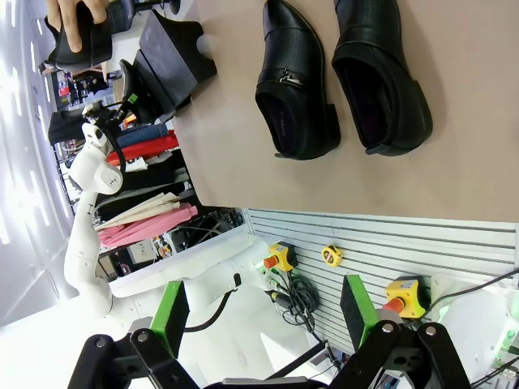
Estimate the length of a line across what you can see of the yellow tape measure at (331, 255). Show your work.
Real size ≈ 6.1 cm
Edge pixels: (323, 248), (340, 262)
Apparent size = √((340 − 323)² + (262 − 248)²) = 22 px
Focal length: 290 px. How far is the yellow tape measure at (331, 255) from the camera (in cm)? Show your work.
Depth = focal length × real size / apparent size = 290 × 6.1 / 22 = 80.4 cm
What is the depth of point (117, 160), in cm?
173.8
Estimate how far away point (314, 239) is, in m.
0.859
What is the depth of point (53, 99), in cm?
509.2
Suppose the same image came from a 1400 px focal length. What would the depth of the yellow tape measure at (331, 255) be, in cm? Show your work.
Depth = focal length × real size / apparent size = 1400 × 6.1 / 22 = 388.2 cm
